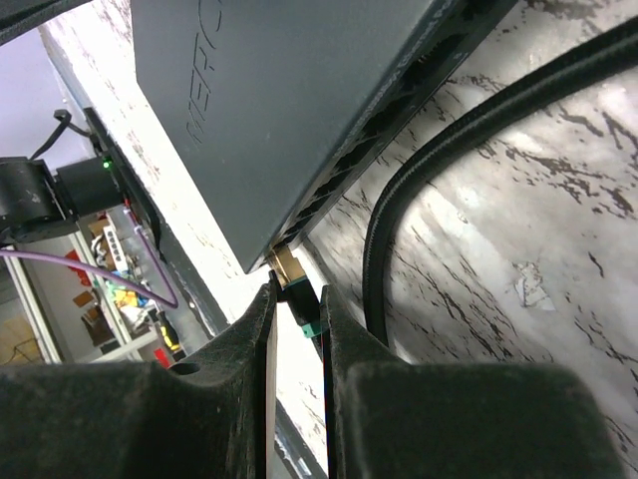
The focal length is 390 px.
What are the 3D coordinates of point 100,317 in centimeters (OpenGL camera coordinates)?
(-123.9, -42.1, -216.2)

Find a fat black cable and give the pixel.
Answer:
[399,191]

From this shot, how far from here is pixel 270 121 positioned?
9.1 cm

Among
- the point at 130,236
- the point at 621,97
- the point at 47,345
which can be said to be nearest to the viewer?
the point at 621,97

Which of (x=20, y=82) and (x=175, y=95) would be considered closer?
(x=175, y=95)

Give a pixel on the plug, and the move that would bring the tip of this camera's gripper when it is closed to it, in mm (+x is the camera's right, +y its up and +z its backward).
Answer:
(291,267), offset (-5, 11, 14)

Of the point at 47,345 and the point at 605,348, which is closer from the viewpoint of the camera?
the point at 605,348

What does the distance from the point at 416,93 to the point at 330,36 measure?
1.8cm

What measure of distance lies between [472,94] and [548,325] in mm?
52

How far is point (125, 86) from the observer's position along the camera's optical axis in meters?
0.294

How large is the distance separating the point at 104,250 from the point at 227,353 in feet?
8.335

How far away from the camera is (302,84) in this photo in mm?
76

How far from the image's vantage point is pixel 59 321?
2138 mm

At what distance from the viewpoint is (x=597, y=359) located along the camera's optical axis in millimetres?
78

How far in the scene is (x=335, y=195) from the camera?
0.108 m

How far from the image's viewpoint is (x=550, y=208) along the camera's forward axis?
0.073 m

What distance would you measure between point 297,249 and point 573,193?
0.116 metres

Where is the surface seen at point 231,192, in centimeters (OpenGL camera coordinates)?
(-3.0, 1.7, -13.0)

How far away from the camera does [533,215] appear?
0.251ft
